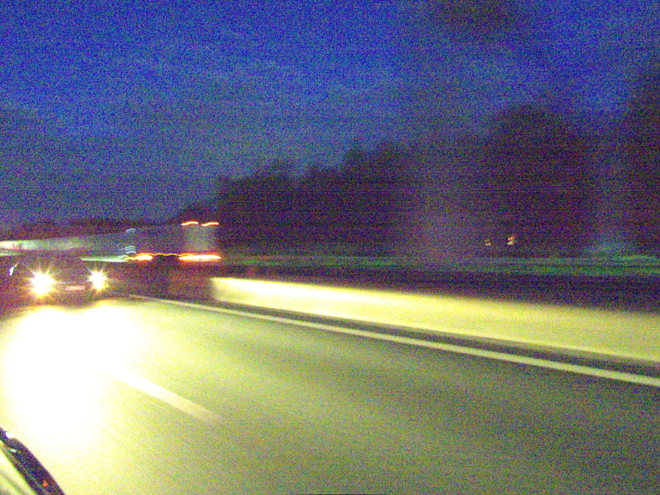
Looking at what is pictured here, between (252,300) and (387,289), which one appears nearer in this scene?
(387,289)

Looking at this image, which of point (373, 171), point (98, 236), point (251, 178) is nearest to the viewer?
point (373, 171)

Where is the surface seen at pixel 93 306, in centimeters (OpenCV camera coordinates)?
(-656, 159, 1165)

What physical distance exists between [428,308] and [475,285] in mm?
1005

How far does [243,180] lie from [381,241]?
2167 cm

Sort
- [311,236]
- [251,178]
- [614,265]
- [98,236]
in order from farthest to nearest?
1. [98,236]
2. [251,178]
3. [311,236]
4. [614,265]

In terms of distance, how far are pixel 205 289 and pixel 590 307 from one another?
10.7m

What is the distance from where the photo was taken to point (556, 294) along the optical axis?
618 cm

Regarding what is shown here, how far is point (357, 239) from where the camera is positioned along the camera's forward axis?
40.7 m

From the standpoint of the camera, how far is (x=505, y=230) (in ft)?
102

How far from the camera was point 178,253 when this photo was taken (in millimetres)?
40449

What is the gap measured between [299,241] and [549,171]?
2581 cm

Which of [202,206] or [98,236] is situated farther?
[98,236]

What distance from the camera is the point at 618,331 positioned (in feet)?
18.4

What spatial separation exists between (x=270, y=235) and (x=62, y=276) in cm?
3478

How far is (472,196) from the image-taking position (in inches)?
1215

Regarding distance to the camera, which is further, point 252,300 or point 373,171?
point 373,171

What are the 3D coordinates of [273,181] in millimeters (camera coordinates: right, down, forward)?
(-7944, -9091, 58383)

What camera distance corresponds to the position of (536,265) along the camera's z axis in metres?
25.8

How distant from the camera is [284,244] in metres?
48.1

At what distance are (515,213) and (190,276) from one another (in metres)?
23.1

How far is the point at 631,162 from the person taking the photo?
966 inches

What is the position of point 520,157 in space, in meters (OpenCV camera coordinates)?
(13.93, -6.41, 29.61)
